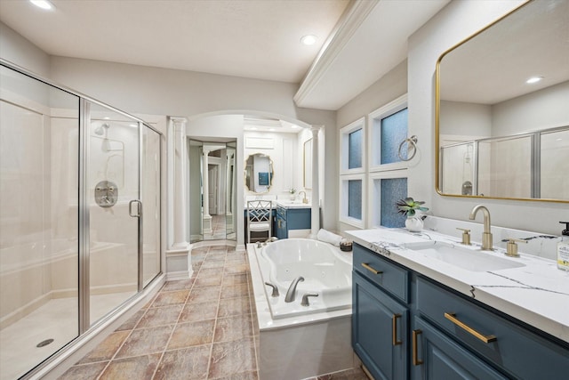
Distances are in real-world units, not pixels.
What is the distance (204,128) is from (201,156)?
67 centimetres

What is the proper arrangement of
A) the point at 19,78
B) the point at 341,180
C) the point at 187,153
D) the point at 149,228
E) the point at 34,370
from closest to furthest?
the point at 34,370 → the point at 19,78 → the point at 149,228 → the point at 341,180 → the point at 187,153

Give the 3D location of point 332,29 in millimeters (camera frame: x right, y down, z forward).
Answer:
(440, -1482, 2033)

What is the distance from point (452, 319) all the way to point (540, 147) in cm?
88

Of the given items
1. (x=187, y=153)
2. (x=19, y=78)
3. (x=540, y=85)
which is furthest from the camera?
(x=187, y=153)

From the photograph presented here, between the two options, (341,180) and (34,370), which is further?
(341,180)

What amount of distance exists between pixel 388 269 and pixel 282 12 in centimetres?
209

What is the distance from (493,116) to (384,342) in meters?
1.30

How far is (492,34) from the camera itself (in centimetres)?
115

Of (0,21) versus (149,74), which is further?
(149,74)

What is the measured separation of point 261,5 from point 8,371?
9.87 ft

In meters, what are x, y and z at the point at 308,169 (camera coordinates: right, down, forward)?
(0.51, -0.43, 4.57)

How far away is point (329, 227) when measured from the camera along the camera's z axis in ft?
11.3

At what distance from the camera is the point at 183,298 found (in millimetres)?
2389

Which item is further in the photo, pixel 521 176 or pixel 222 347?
pixel 222 347

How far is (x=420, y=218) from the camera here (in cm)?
153

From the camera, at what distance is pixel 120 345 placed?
1.70 meters

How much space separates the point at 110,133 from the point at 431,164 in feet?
9.54

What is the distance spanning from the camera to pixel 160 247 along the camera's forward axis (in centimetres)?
277

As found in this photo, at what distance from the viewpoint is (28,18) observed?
6.27ft

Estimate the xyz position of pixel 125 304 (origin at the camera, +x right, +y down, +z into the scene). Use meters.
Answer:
(-1.49, 1.07, 2.05)

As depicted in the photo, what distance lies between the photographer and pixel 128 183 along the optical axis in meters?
2.38

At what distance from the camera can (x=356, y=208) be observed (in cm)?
316
